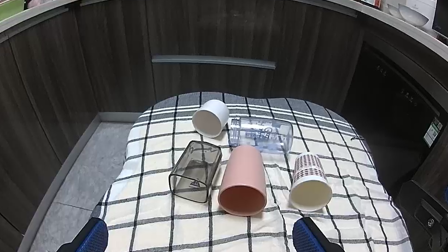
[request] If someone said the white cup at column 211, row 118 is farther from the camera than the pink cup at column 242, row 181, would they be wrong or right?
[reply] right
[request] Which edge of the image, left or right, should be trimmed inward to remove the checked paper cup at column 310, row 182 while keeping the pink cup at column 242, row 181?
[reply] right
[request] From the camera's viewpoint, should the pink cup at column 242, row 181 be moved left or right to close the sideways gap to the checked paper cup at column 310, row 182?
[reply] right
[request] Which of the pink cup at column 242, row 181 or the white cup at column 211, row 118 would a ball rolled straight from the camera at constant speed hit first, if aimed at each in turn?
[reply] the pink cup
